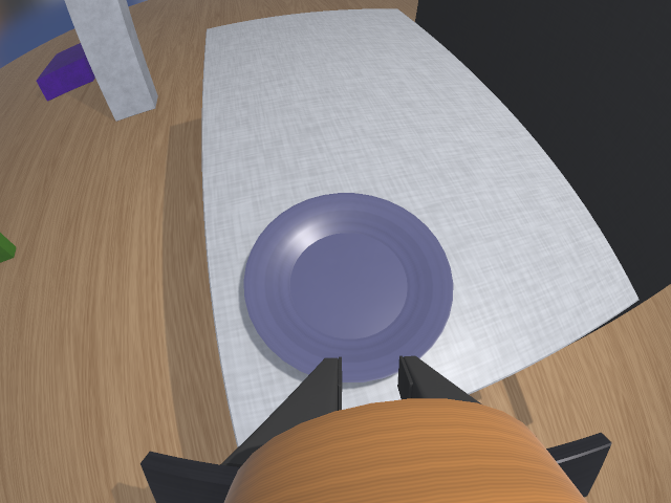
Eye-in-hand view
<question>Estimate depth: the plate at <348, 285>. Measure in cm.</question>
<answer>37.9</answer>
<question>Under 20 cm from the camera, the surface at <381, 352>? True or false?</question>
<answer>false</answer>
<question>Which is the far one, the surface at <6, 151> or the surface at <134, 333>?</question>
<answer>surface at <6, 151></answer>
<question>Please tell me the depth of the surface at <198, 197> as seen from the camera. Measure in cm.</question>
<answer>123.1</answer>
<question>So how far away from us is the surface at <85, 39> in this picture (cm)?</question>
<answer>106.4</answer>
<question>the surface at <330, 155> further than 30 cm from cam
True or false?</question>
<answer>true</answer>
